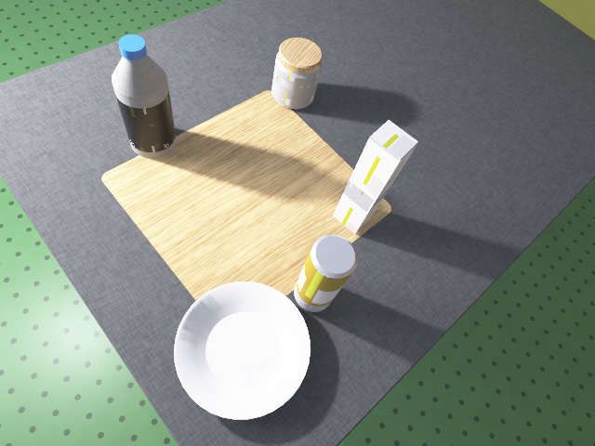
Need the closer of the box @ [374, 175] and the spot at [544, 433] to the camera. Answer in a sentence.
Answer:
Of the box @ [374, 175] and the spot at [544, 433], the shallower in depth is the box @ [374, 175].
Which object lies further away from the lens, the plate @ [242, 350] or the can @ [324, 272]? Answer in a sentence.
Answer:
Ranking the plate @ [242, 350] and the can @ [324, 272] by depth, the farther comes out as the plate.
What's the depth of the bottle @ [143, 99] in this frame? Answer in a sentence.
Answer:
From the look of it, the bottle @ [143, 99] is 21 in from the camera.
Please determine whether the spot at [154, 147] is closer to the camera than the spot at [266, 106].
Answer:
Yep
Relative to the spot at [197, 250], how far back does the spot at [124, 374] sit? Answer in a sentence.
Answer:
How much farther the spot at [124, 374] is than the spot at [197, 250] from the camera: 23 in.
